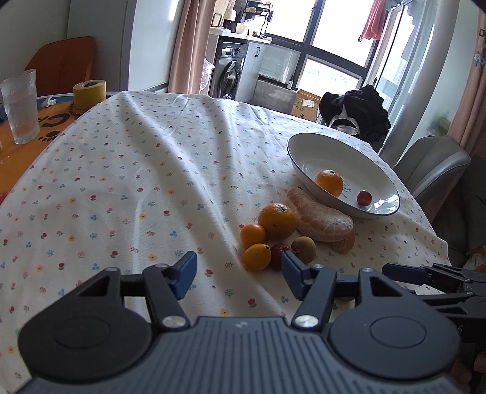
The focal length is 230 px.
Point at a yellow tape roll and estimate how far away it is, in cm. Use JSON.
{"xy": [90, 93], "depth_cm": 36.2}
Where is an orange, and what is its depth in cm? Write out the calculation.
Pixel: (277, 218)
Endpoints: (268, 205), (288, 236)
Size in pixels = √((288 − 268)² + (236 − 205)²) = 37 px
Real size ≈ 3.8 cm
Depth = focal length × real size / size in pixels = 230 × 3.8 / 37 = 23.6 cm
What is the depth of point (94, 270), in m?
0.160
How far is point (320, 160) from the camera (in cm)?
37.7
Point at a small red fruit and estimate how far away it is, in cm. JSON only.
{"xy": [363, 198], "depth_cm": 30.3}
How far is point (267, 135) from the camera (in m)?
0.416
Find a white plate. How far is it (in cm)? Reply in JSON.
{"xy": [314, 153], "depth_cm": 37.7}
